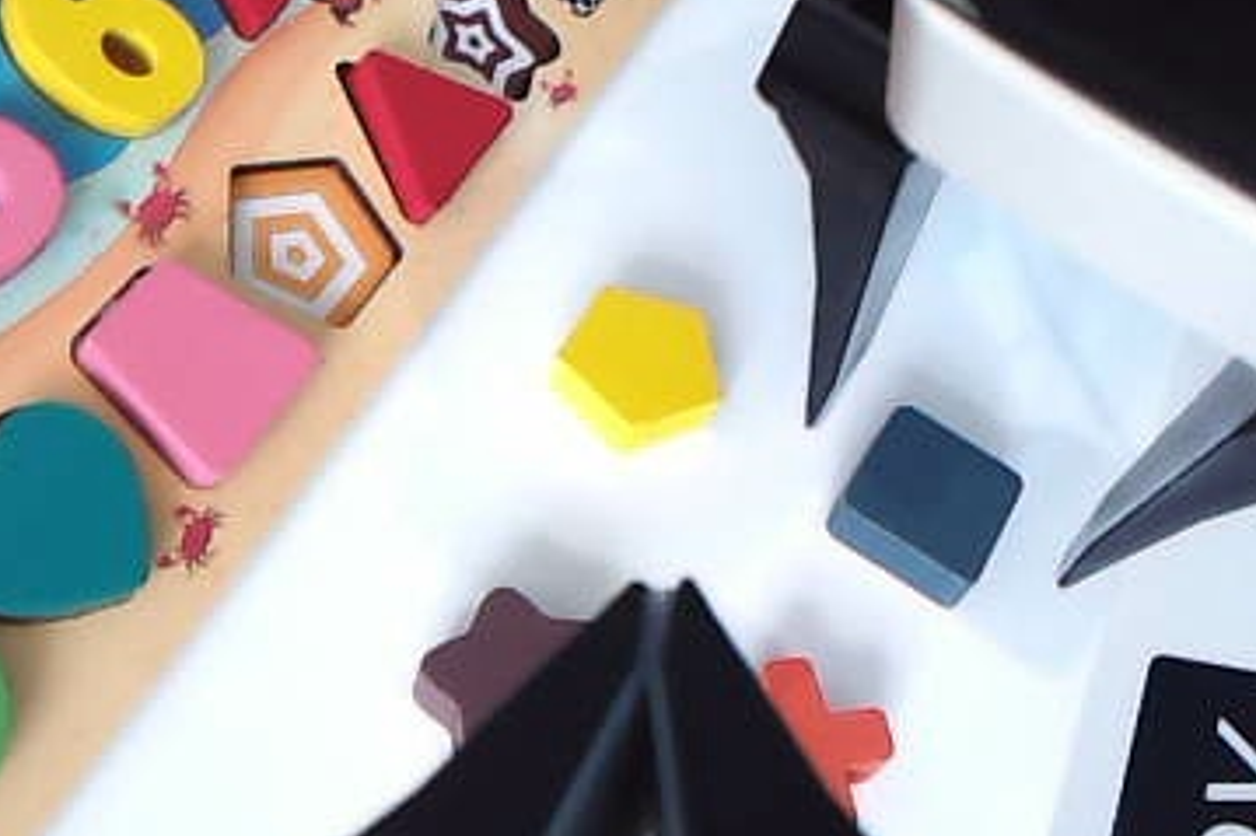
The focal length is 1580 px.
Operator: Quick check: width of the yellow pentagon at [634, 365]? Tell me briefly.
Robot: Looks like 3.5 centimetres.
